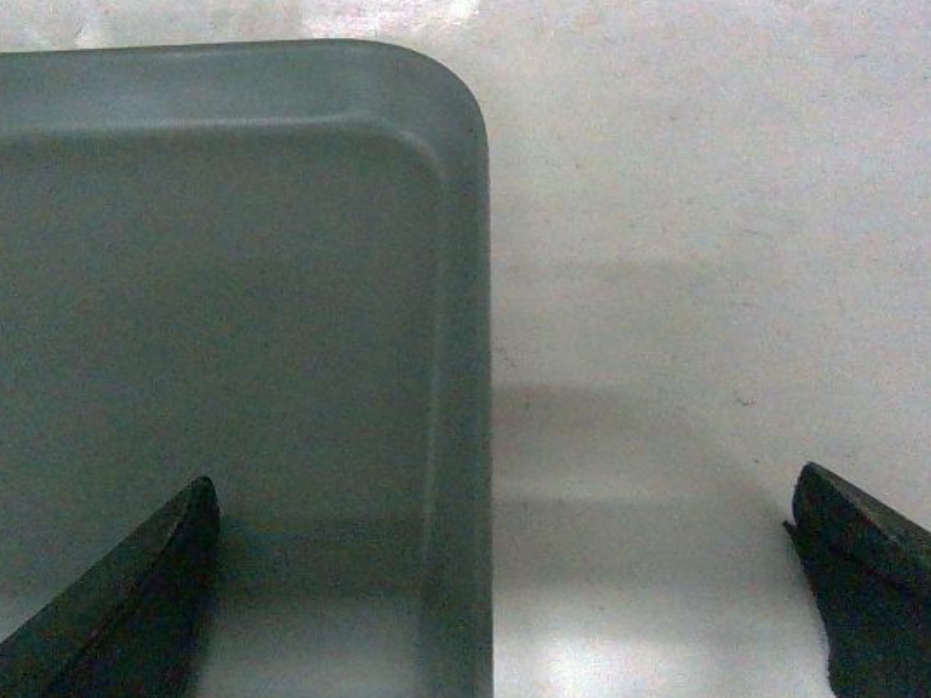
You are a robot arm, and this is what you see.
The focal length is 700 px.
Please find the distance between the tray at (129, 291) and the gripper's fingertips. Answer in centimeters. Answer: 8.3 cm
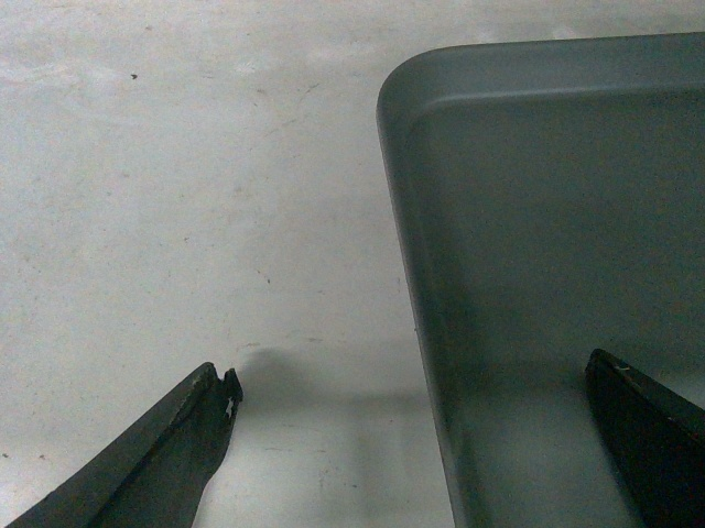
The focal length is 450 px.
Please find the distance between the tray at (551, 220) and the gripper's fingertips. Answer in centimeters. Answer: 6.9 cm
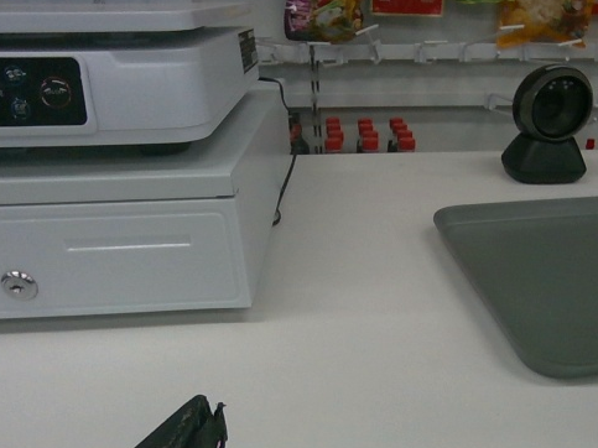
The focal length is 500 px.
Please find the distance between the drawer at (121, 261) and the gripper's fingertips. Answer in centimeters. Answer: 28.9 cm
